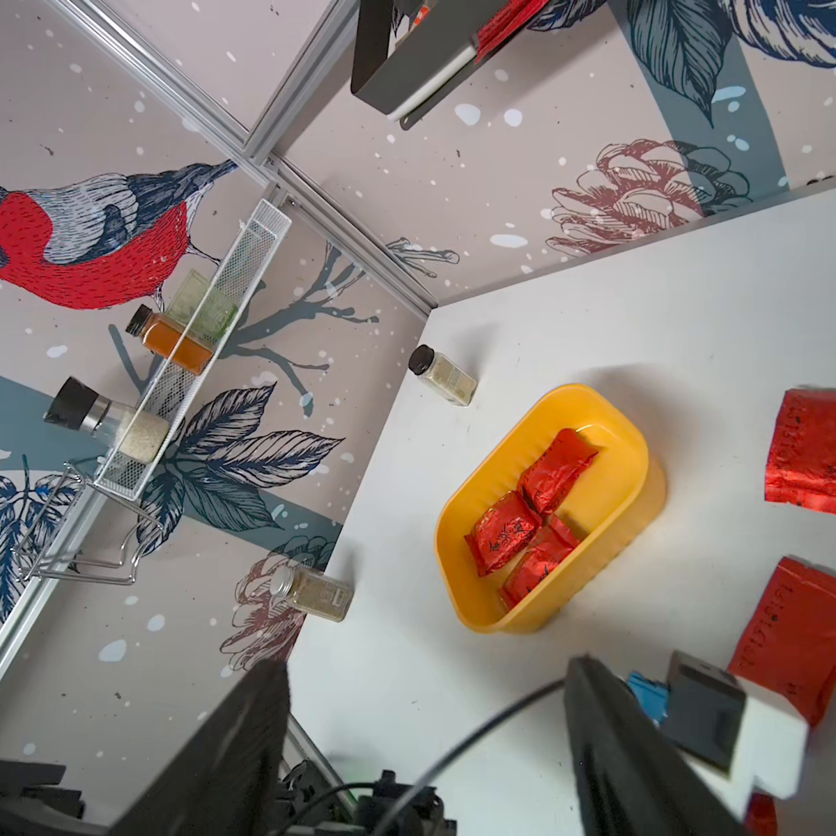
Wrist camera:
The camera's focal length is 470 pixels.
### Would you say the red foil tea bag @ column 826, row 419 is less than 7 inches from the gripper's fingertips? Answer yes or no.
no

